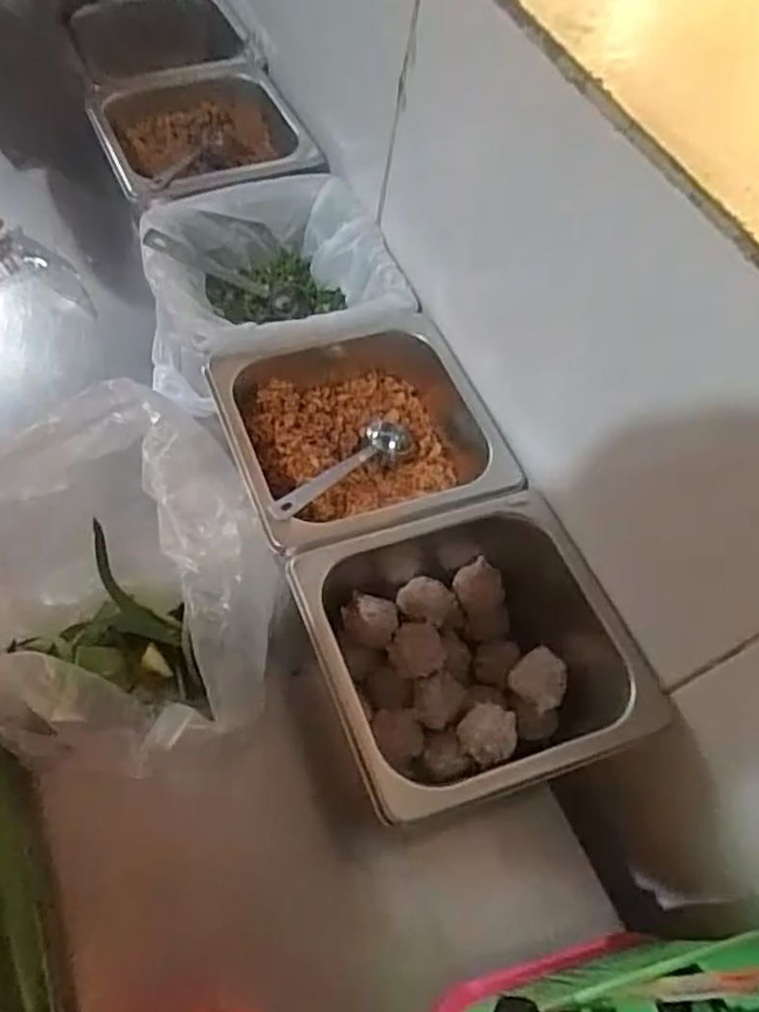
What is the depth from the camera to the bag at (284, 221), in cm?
59.1
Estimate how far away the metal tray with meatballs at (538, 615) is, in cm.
45.3
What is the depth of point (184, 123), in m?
0.638
